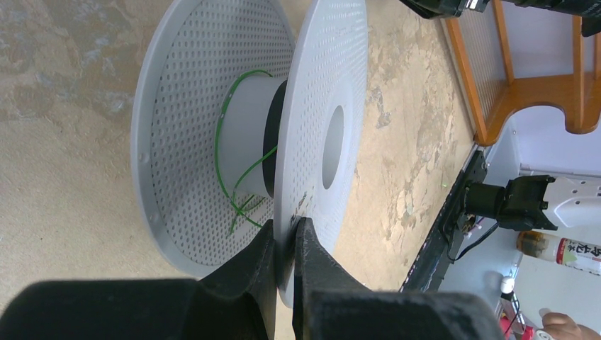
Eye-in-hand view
- the surface at [476, 292] depth (from camera): 28.6 in
- the surface at [194, 87] depth: 5.9 in
- depth to the grey spool at pixel [330, 78]: 6.0 in
- the grey spool at pixel [330, 78] distance from the surface at [240, 326]: 5.1 in
- camera-nearest of the surface at [73, 137] and the surface at [544, 52]: the surface at [73, 137]
